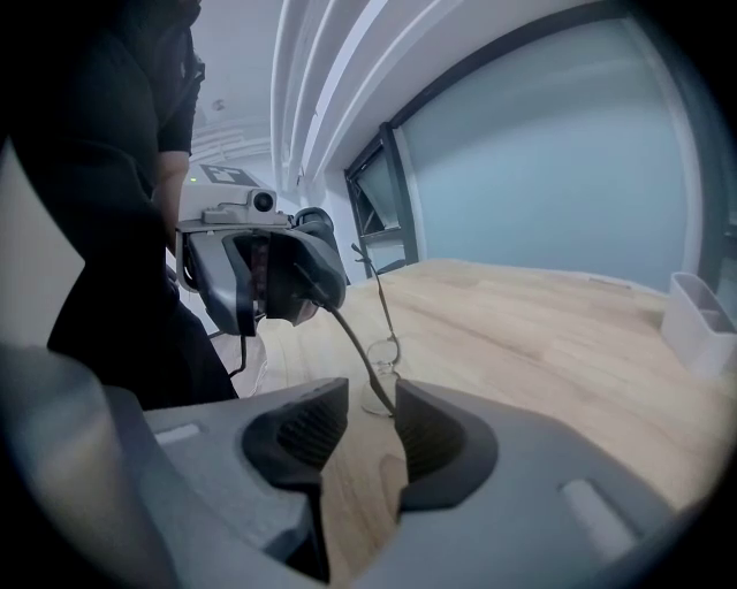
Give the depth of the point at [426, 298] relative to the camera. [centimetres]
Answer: 40.4 centimetres
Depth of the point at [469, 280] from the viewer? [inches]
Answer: 17.8 inches
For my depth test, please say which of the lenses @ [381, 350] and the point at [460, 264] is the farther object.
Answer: The point at [460, 264]
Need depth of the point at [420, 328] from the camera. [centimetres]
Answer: 29.1 centimetres
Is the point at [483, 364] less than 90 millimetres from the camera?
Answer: No
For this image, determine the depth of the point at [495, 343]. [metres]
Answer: 0.205 metres
